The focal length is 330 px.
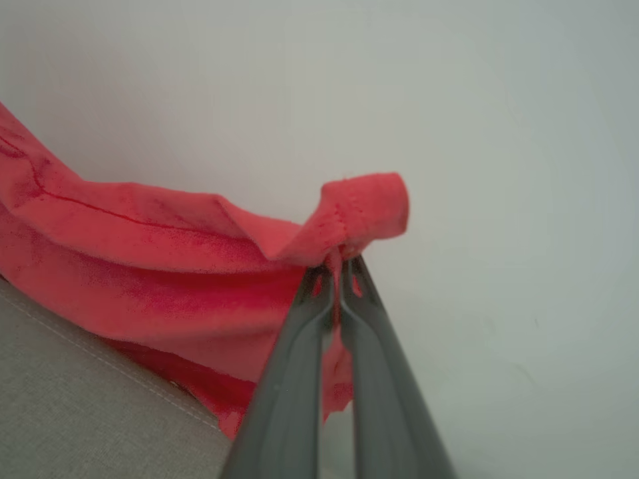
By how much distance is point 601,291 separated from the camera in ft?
0.754

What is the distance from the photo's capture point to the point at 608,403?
0.268m

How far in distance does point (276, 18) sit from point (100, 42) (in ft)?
0.492

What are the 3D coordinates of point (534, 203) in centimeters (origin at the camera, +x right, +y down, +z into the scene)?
(14.9, -2.5, 21.7)

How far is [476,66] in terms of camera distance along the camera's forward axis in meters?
0.192

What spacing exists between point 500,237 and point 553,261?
43 millimetres

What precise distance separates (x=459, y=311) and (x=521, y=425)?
149 millimetres

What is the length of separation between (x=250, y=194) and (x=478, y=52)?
0.626ft

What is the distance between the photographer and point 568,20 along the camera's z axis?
0.557 feet

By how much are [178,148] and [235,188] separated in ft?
0.190

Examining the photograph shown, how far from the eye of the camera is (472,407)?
31.2 cm

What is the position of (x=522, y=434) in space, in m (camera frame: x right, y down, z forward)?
(0.201, 0.194, 0.310)

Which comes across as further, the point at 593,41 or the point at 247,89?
the point at 247,89

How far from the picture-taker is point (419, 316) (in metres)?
0.283

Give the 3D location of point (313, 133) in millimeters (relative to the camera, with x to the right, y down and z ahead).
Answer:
(-4, -78, 239)

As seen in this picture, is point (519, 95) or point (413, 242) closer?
point (519, 95)

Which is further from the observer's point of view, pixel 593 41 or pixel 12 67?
pixel 12 67

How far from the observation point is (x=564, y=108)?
0.618 ft

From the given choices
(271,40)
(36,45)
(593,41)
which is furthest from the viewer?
(36,45)

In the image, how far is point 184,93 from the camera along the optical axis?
0.253 meters

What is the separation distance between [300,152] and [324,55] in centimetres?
6.8

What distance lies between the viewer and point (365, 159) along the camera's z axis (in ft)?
0.777

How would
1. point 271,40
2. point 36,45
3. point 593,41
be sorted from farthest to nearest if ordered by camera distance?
point 36,45 > point 271,40 > point 593,41
